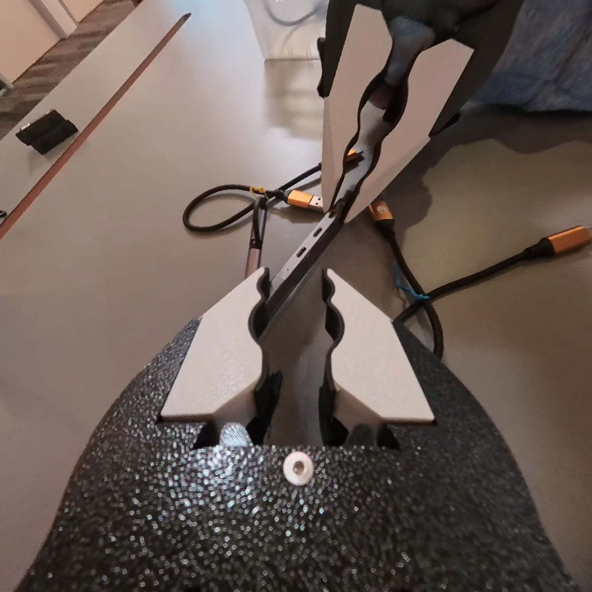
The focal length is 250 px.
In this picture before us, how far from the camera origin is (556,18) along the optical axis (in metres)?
0.155

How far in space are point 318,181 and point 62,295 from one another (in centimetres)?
24.0

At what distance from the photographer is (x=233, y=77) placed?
31.4 centimetres

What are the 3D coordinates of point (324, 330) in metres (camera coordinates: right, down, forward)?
(0.018, 0.022, 0.156)

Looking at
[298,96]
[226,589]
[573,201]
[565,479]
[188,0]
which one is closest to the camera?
[226,589]

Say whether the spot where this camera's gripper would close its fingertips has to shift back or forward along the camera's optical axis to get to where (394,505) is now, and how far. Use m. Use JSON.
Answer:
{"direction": "back", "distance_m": 0.107}

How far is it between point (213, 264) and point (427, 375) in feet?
0.548

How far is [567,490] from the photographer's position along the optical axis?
0.106m

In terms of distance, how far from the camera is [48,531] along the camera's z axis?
5.44 inches

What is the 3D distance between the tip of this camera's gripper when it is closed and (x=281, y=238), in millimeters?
52

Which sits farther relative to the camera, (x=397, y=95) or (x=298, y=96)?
(x=298, y=96)

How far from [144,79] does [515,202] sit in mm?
486

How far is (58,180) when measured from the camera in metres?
0.292

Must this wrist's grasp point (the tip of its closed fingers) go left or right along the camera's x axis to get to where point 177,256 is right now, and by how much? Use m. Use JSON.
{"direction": "left", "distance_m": 0.098}

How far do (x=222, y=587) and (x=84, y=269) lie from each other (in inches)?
10.37

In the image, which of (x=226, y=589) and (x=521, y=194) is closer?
(x=226, y=589)

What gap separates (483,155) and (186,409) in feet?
0.822

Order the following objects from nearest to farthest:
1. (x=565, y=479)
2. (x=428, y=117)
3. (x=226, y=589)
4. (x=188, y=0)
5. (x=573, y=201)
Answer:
1. (x=226, y=589)
2. (x=565, y=479)
3. (x=428, y=117)
4. (x=573, y=201)
5. (x=188, y=0)

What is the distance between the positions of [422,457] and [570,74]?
269 millimetres

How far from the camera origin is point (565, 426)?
115 millimetres

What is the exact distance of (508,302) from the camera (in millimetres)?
142

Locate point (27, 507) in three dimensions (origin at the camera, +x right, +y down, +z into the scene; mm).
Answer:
(-158, 124, 146)

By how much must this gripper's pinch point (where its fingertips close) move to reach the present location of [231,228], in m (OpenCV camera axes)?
(-0.054, -0.040, 0.056)

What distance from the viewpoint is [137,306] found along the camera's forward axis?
0.192 m

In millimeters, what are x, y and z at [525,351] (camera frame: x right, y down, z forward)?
(121, 29, 131)

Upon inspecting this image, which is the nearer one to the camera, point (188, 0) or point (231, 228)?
point (231, 228)

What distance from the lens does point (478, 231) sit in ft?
0.536
